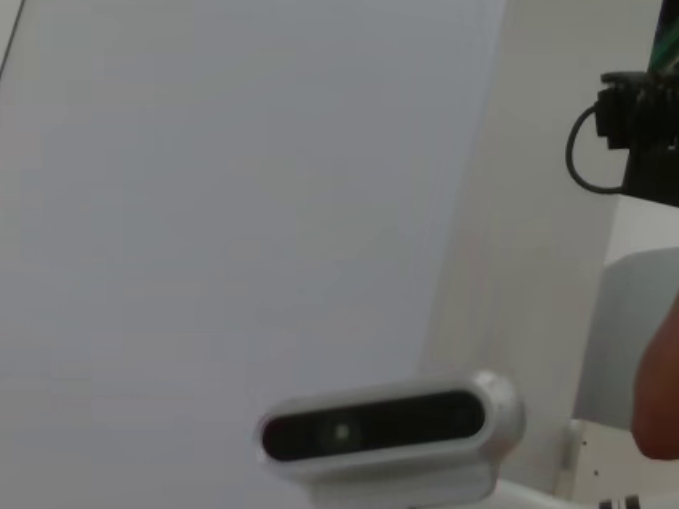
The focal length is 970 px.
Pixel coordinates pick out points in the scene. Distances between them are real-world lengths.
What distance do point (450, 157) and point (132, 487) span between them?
34.9 cm

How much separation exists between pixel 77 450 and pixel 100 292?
11.7 cm

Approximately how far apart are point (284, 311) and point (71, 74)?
247 millimetres

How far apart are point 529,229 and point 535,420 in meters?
0.31

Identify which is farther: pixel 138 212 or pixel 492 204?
pixel 492 204

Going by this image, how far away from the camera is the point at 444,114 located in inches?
30.54

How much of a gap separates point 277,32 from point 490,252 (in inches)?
35.61

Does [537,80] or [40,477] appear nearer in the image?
[40,477]

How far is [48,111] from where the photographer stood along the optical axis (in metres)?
0.74

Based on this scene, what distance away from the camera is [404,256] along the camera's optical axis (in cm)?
75.6

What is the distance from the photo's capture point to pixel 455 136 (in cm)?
77.5

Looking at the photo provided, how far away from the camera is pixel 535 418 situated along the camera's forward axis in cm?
158.0

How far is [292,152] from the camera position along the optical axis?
0.76 metres

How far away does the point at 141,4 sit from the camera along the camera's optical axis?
757 mm

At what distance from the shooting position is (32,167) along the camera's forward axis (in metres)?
0.73

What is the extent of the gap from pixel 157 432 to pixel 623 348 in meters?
1.53

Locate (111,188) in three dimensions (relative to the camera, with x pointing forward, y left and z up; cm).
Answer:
(73.7, 17.4, 5.1)

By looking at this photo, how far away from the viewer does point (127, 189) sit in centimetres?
73.8

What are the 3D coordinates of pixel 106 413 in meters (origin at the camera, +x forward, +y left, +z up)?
(0.715, 0.172, -0.118)

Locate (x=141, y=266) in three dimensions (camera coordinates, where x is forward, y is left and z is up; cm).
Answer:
(73.1, 15.0, -0.9)

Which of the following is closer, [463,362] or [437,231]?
[437,231]
